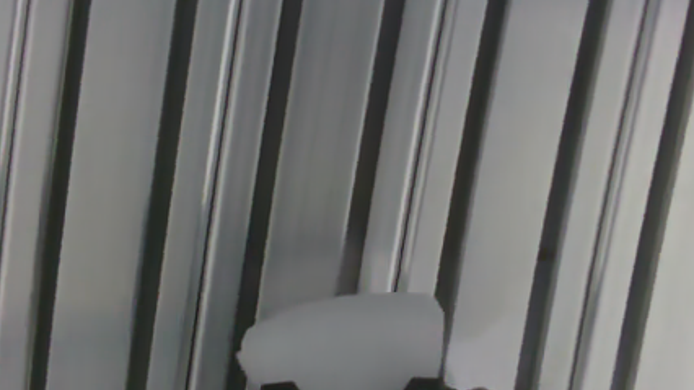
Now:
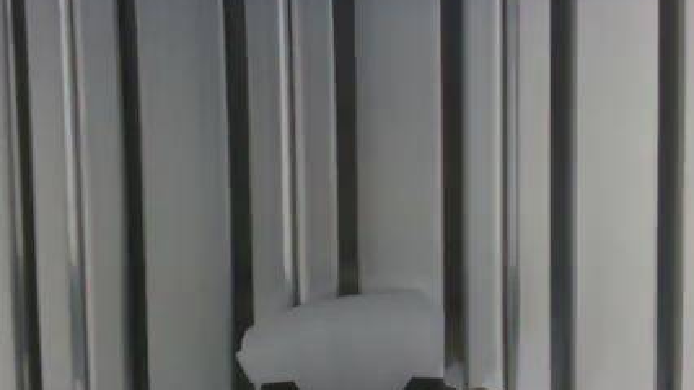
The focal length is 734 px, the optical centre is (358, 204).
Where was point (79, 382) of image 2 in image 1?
[202, 245]
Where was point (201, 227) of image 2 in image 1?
[332, 114]
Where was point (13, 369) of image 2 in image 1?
[142, 227]
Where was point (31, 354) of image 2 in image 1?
[161, 215]
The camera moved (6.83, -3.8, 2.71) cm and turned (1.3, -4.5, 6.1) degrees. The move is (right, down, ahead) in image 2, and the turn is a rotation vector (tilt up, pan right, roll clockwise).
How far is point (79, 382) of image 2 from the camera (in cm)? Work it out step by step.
Match in image 1: (202, 245)
Lens distortion: small
Without the rotation = (202, 245) rotated by (-1.3, 4.5, -6.1) degrees = (267, 274)
Shift in x = 267 - 79 = 188 px
Pixels from centre = 267 - 358 = -91 px
Depth = (focal length · move right - pixels from centre · move ahead) / shift = (734 · 6.83 - (-91) · 2.71) / 188 = (5013.22 - (-246.61)) / 188 = 5259.83 / 188 = 28.0 cm
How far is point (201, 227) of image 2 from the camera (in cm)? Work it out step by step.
Match in image 1: (332, 114)
Lens distortion: small
Without the rotation = (332, 114) rotated by (-1.3, 4.5, -6.1) degrees = (381, 131)
Shift in x = 381 - 201 = 180 px
Pixels from centre = 381 - 358 = 23 px
Depth = (focal length · move right - pixels from centre · move ahead) / shift = (734 · 6.83 - 23 · 2.71) / 180 = (5013.22 - 62.33) / 180 = 4950.89 / 180 = 27.5 cm
